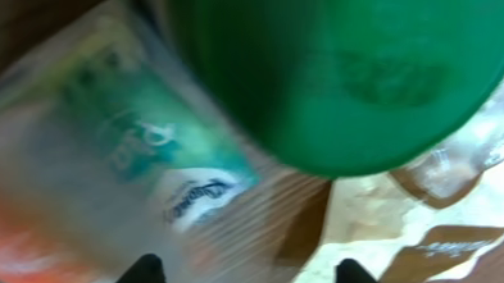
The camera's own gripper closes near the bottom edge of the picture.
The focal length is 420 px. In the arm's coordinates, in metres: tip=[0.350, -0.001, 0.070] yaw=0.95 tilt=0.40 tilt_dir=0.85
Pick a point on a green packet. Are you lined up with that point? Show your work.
Green packet: pixel (168, 149)
Where the gripper would land: (204, 174)
Error right in the picture ≈ -0.010 m
Error up in the picture ≈ 0.011 m
Picture right, in the arm's axes = (cos(yaw), sin(yaw)) = (cos(0.95), sin(0.95)) = (0.582, 0.813)
Picture up, in the arm's axes = (-sin(yaw), cos(yaw)) = (-0.813, 0.582)
Move = error right * picture right + error up * picture up = -0.010 * (0.582, 0.813) + 0.011 * (-0.813, 0.582) = (-0.015, -0.002) m
Goal = tip + move = (0.350, -0.001) + (-0.015, -0.002) = (0.335, -0.003) m
Length of the move = sqrt((-0.015)^2 + (-0.002)^2) = 0.015 m
Lined up (within 0.02 m)? 0.015 < 0.02, so yes
